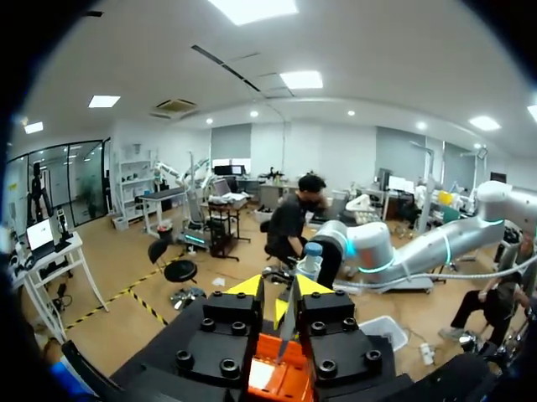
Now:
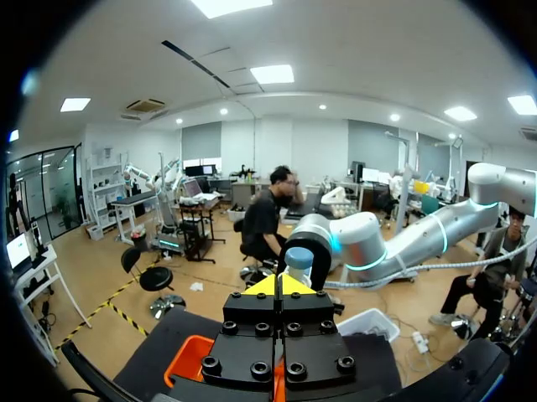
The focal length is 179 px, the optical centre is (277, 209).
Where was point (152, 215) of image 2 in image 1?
[179, 211]
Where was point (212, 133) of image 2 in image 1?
[242, 134]
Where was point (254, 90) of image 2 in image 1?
[284, 95]
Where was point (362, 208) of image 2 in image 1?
[386, 217]
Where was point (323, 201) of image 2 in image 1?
[348, 207]
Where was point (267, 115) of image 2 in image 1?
[296, 119]
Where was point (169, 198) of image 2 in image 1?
[198, 195]
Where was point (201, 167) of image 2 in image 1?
[230, 167]
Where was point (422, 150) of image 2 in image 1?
[448, 159]
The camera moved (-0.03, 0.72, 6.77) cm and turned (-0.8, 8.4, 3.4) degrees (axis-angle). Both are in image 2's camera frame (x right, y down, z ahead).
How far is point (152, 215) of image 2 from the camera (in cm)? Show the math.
Same point in image 1: (179, 211)
Lens distortion: too large to triangulate
Depth by eye ≈ 376.9 cm
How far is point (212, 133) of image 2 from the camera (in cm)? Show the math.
Same point in image 1: (242, 134)
Lens distortion: too large to triangulate
Depth by eye ≈ 496.0 cm
